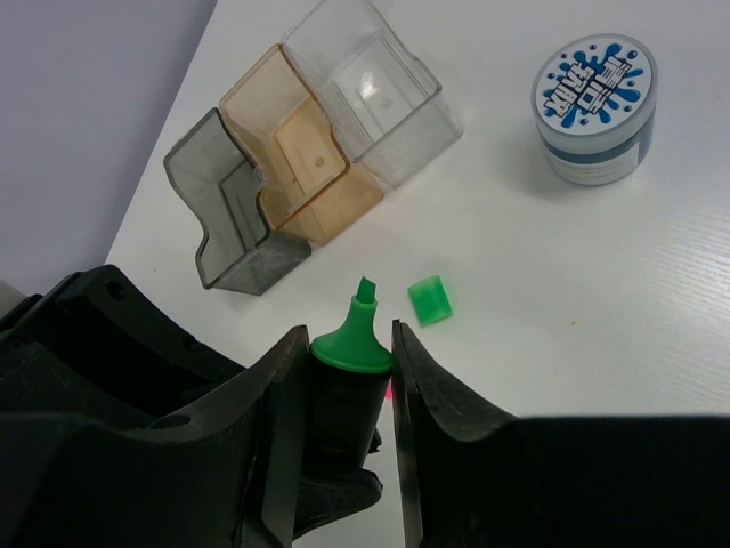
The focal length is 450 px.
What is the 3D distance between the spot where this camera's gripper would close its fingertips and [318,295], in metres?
0.246

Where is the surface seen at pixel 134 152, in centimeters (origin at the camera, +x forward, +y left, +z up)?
(57.9, 30.1, 16.2)

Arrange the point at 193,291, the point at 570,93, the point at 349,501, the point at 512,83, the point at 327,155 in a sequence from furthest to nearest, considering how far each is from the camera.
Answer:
the point at 193,291
the point at 327,155
the point at 512,83
the point at 570,93
the point at 349,501

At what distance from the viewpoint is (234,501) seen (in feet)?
0.199

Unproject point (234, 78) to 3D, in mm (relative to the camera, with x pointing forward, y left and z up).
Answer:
(514, 152, 229)

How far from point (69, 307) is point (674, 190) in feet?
1.057

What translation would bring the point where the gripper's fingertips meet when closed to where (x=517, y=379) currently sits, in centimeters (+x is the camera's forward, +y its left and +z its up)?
(15.0, -10.5, -4.9)

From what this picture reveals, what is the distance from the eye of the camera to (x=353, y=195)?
354 mm

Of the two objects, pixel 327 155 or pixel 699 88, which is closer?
pixel 699 88

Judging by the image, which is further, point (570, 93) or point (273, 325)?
point (273, 325)

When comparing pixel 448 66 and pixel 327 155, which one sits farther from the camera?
pixel 327 155

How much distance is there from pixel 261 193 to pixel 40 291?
1.238 feet

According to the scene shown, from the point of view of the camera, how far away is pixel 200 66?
0.552 m

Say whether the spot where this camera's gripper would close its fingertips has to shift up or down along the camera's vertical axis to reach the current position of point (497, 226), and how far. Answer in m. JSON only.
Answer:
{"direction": "up", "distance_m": 0.056}

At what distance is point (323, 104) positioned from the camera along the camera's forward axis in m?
0.374

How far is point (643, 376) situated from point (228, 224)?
0.380m

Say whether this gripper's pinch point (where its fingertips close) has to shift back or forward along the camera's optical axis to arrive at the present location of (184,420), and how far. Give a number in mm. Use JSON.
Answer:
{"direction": "back", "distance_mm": 75}

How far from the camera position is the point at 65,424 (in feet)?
0.113

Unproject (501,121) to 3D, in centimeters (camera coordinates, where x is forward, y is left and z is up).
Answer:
(34.3, -10.3, 11.9)

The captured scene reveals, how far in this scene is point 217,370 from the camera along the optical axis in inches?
6.38

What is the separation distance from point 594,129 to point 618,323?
119 millimetres

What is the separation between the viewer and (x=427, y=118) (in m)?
0.315

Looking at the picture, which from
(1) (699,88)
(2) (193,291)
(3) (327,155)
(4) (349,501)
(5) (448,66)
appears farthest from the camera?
(2) (193,291)

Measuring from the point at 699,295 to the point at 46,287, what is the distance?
0.666m

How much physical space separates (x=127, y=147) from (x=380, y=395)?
22.38 inches

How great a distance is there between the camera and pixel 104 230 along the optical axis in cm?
58.7

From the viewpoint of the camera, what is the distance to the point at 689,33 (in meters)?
0.292
